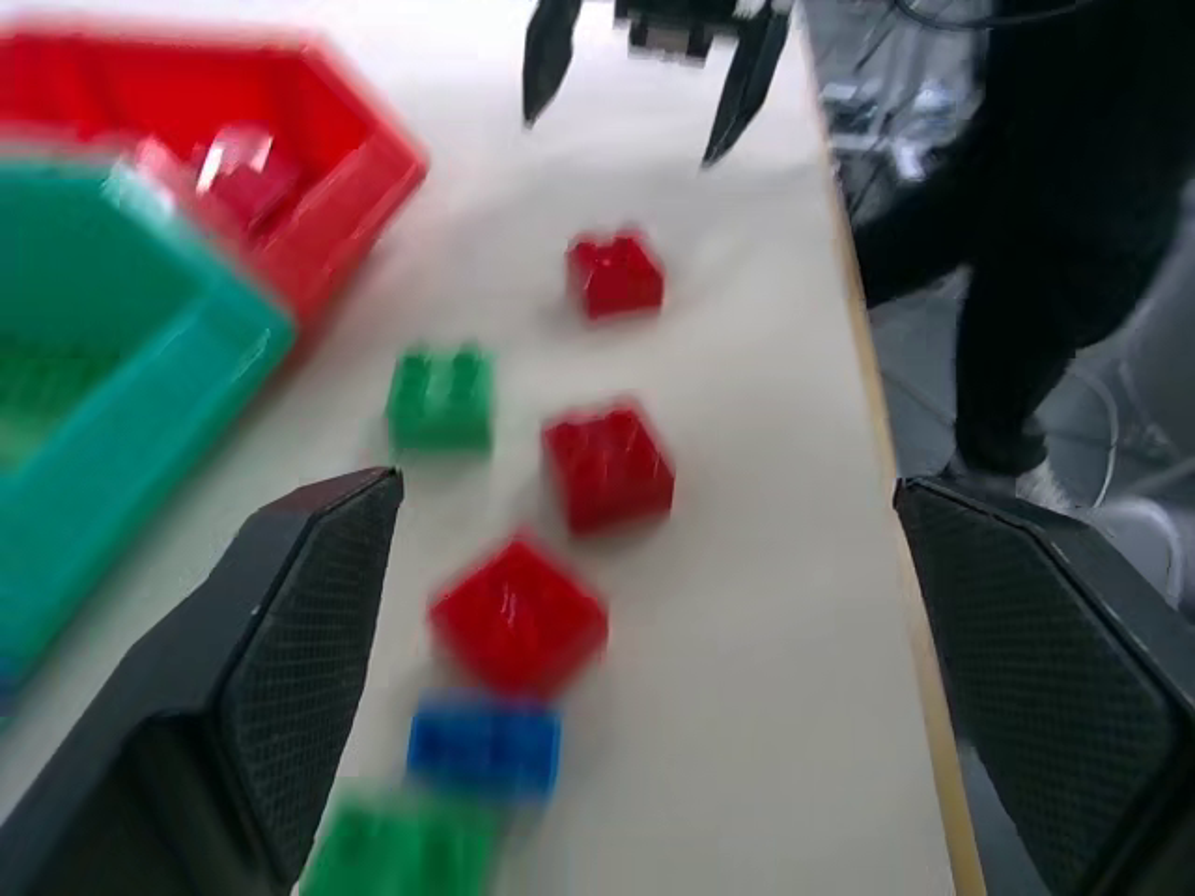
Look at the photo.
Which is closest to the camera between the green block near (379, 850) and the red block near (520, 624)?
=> the green block
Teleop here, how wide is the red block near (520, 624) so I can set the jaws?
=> around 3.4 cm
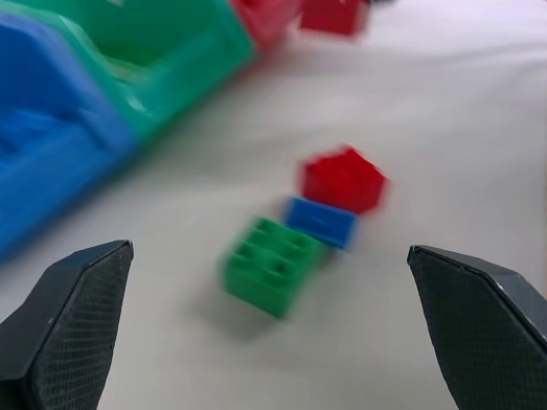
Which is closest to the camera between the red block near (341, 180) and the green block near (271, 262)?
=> the green block
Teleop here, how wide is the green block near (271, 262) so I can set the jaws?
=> around 3.1 cm
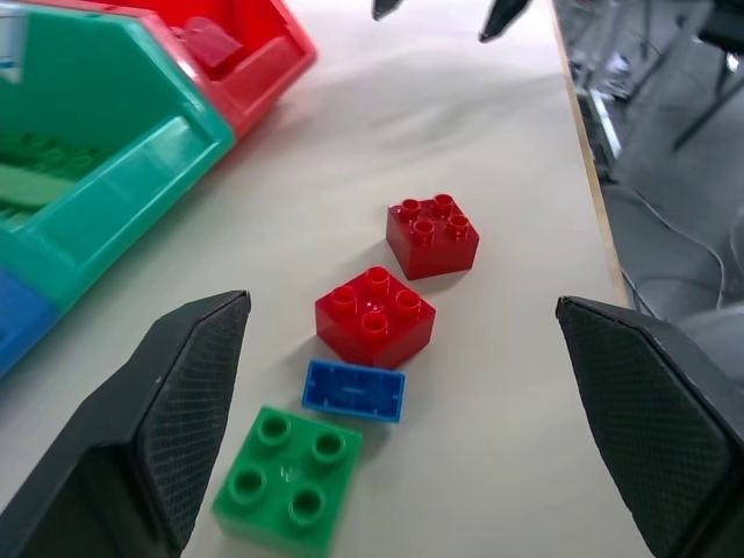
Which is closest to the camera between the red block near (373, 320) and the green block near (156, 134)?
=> the red block
